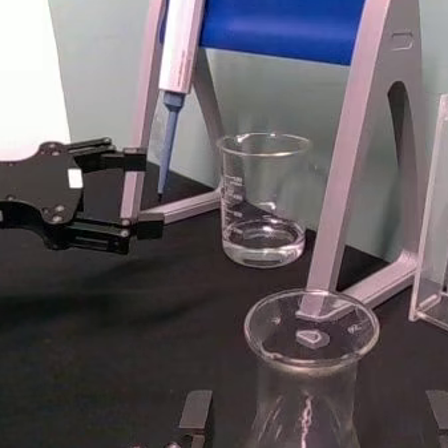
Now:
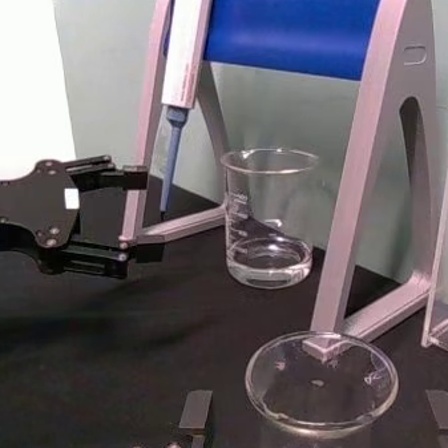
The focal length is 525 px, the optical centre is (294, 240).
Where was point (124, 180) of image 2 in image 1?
[124, 161]
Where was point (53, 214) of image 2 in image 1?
[58, 193]
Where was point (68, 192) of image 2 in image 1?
[71, 172]
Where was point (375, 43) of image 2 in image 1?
[364, 29]
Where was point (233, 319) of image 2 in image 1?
[229, 296]
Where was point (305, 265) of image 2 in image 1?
[297, 245]
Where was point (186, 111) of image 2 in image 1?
[183, 96]
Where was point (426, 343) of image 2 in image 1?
[413, 317]
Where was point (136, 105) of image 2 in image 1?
[131, 92]
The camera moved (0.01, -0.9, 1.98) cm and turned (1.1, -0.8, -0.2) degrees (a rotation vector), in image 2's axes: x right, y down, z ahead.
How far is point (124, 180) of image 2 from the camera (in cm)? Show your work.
In image 1: (124, 161)
Lens distortion: small
Corrected for the turn = (124, 161) rotated by (-1.1, 0.8, 0.2) degrees = (133, 171)
Shift in x = 133 - 124 = 9 px, too small to triangulate
Depth ≈ 38.9 cm
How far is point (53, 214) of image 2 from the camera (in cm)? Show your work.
In image 1: (58, 193)
Lens distortion: small
Corrected for the turn = (58, 193) rotated by (-1.1, 0.8, 0.2) degrees = (67, 203)
Shift in x = 67 - 53 = 14 px
Pixels from centre = 67 - 294 = -227 px
Depth = (focal length · move right - pixels from centre · move ahead) / shift = (525 · 0.01 - (-227) · 1.98) / 14 = (5.25 - (-449.46)) / 14 = 454.71 / 14 = 32.5 cm
